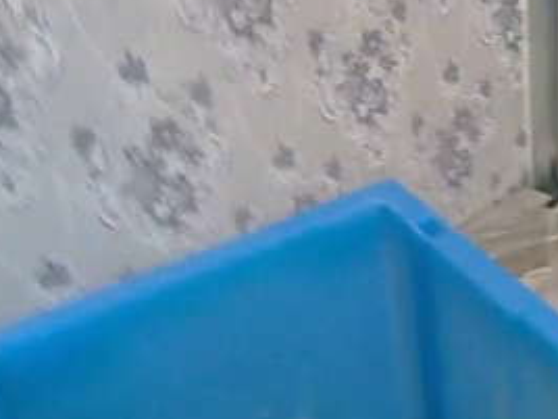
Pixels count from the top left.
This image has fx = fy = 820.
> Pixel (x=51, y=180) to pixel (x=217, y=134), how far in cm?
7.4cm
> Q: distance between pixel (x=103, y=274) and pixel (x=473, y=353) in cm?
17.2cm
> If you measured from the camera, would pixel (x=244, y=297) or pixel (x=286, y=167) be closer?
pixel (x=244, y=297)
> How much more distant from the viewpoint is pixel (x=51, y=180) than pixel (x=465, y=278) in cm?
9.4cm
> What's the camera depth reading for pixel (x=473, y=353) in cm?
24.8cm
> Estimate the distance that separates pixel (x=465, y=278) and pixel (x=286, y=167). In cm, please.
17.1cm
